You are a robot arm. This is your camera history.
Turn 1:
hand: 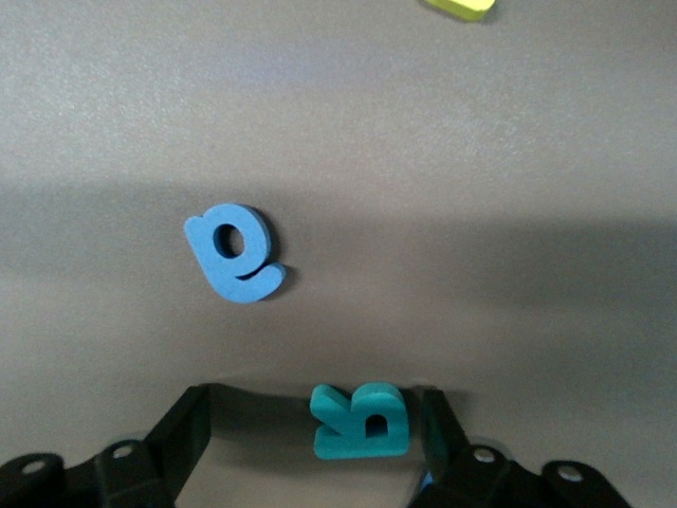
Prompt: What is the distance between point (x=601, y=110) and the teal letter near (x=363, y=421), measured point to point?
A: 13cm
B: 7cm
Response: A

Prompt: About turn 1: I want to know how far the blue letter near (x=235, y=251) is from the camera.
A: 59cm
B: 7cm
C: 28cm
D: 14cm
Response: D

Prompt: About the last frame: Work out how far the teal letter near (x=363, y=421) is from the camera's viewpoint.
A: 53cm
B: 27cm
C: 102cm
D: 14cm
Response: D

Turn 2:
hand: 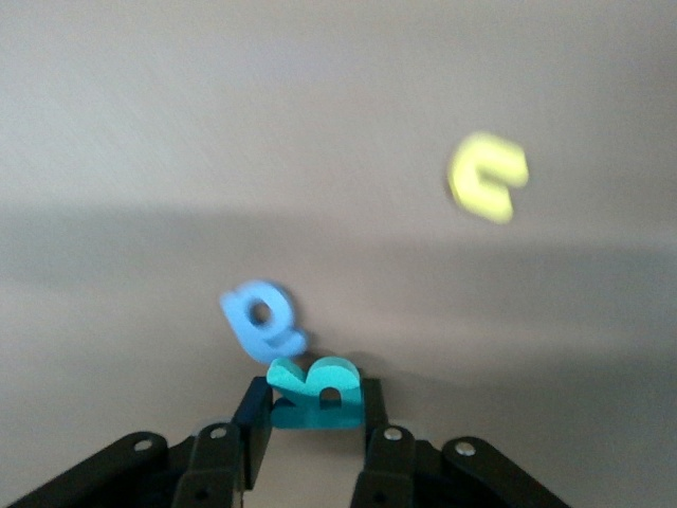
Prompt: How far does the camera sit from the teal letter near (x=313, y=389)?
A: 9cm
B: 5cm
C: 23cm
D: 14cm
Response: D

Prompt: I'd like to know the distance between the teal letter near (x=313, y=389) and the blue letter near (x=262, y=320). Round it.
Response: 4cm

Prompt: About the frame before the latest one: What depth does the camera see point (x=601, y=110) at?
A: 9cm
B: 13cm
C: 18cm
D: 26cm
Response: B

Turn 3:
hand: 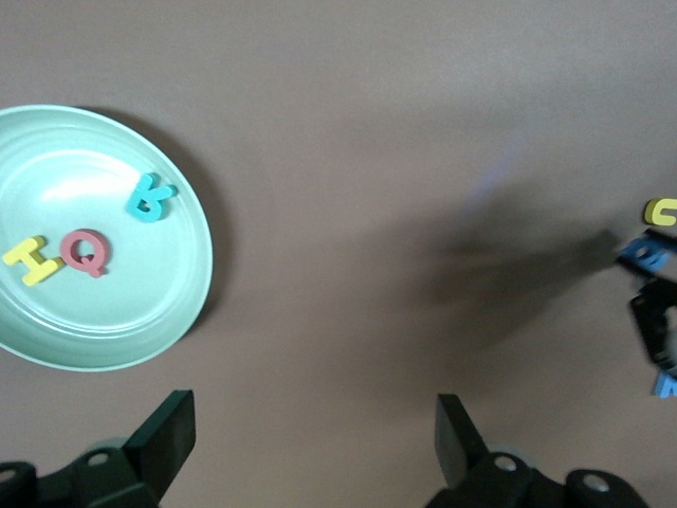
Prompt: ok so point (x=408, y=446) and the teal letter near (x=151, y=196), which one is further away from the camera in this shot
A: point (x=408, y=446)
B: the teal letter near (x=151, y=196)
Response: A

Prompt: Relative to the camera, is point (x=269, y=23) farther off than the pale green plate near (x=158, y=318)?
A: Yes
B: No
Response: B

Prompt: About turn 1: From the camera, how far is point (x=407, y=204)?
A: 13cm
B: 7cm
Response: A

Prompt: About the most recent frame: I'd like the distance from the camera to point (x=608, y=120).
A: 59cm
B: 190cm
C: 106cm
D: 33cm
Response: D

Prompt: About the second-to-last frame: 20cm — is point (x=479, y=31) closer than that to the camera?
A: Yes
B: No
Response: A

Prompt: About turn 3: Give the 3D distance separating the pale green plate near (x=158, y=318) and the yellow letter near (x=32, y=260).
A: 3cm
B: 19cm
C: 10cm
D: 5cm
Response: C

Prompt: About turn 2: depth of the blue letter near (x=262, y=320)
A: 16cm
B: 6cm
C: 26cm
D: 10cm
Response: A

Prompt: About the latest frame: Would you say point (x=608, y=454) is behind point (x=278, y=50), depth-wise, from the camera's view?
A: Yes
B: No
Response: A

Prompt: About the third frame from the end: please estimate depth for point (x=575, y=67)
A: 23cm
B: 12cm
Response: B

